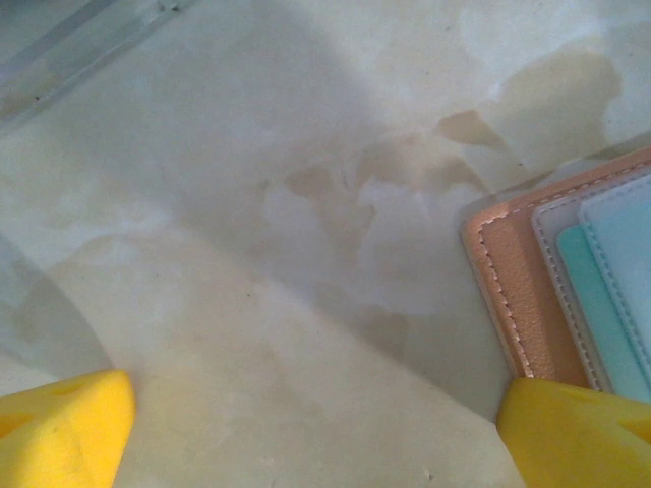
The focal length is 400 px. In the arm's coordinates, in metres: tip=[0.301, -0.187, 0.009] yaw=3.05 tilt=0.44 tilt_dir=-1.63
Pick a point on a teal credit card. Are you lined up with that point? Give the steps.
Teal credit card: at (629, 380)
Spot straight below the gripper: (322, 393)
Gap right in the picture ≈ 0.064 m
Gap up in the picture ≈ 0.007 m
Picture right, in the arm's axes = (cos(yaw), sin(yaw)) = (cos(3.05), sin(3.05)) = (-0.996, 0.091)
Picture up, in the arm's axes = (-sin(yaw), cos(yaw)) = (-0.091, -0.996)
Move = gap right · picture right + gap up · picture up = 0.064 · (-0.996, 0.091) + 0.007 · (-0.091, -0.996) = (-0.064, -0.001) m
Target = tip + move = (0.301, -0.187) + (-0.064, -0.001) = (0.237, -0.188) m
Length of the move = √((-0.064)² + (-0.001)²) = 0.064 m
Lined up (within 0.02 m)? 0.064 ≥ 0.02, so no
